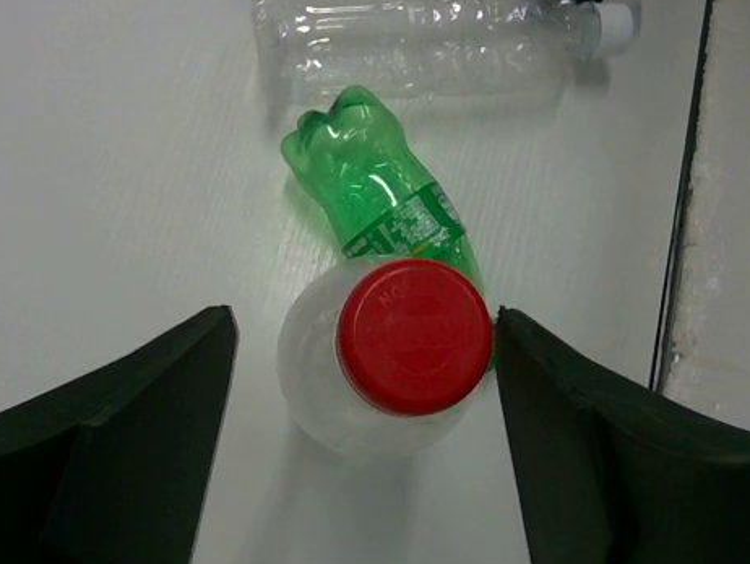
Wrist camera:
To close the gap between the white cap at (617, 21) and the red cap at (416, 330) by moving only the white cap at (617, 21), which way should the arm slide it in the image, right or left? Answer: Left
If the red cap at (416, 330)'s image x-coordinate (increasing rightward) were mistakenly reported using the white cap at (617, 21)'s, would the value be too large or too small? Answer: Too large
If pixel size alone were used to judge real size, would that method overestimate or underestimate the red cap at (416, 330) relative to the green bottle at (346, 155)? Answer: Overestimate
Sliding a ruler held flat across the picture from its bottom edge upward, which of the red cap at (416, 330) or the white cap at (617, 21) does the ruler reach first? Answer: The red cap
